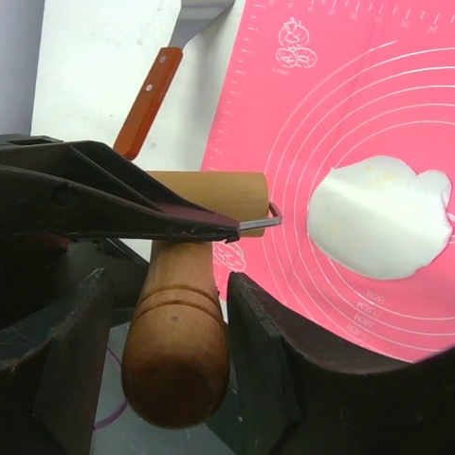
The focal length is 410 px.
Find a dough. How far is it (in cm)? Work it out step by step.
Position in the image: (379, 225)
Edges: (311, 196), (450, 238)
Span in pixels = sqrt((450 - 311)**2 + (238 - 196)**2) = 145 px
Actual span ~ 10.5 cm
Depth = focal length * actual span / span in pixels = 410 * 10.5 / 145 = 29.7 cm
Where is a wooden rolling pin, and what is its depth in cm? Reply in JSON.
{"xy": [175, 359], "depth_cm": 10.1}
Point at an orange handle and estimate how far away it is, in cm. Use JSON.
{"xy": [145, 108], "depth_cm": 37.3}
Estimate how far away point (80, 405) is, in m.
0.096
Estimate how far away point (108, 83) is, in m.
0.520
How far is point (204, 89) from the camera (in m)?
0.417
